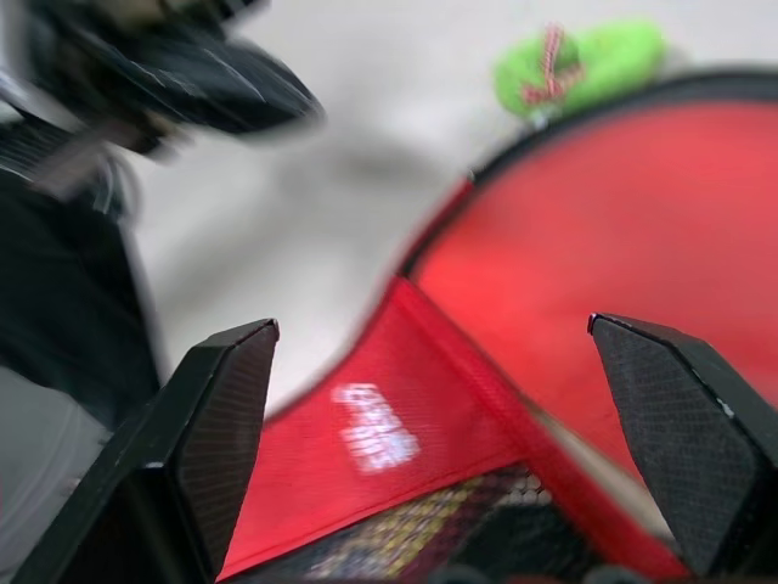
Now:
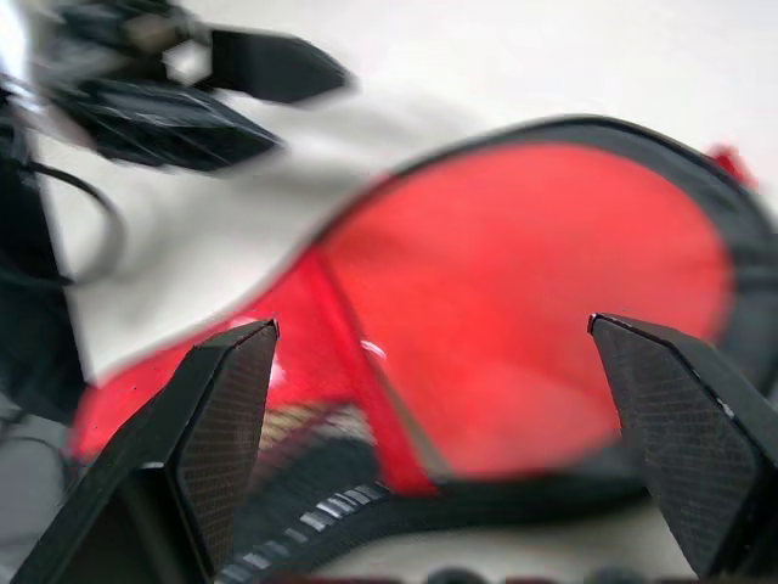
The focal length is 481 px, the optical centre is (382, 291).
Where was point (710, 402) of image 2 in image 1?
on the gripper
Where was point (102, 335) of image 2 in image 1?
hidden
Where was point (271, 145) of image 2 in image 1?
moved
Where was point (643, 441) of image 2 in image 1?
on the gripper
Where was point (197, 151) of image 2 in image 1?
moved
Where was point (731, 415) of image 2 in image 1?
on the gripper
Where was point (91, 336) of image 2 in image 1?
hidden
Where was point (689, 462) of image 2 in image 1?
on the gripper
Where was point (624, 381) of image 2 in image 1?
on the gripper
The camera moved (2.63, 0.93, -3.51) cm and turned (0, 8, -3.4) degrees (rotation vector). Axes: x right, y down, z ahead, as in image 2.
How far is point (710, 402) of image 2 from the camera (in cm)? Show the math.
Same point in image 1: it moves with the camera, so can't triangulate
Estimated depth ≈ 6.6 cm
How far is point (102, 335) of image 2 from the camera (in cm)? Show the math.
Same point in image 1: hidden, so can't triangulate
Estimated depth ≈ 25.6 cm
